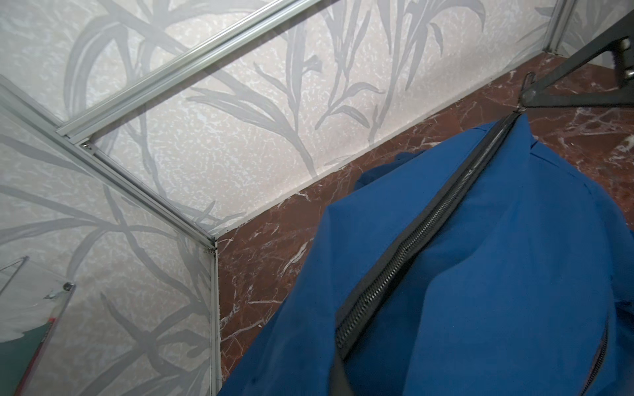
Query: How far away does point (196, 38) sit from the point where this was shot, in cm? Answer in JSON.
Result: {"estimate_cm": 41.3}
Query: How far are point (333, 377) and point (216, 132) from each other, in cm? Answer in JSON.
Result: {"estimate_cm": 56.1}
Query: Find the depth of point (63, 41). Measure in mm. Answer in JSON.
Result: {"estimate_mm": 359}
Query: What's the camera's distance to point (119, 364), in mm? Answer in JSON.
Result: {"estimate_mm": 359}
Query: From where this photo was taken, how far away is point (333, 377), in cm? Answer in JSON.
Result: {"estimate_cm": 6.0}
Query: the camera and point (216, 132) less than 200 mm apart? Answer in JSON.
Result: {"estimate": false}
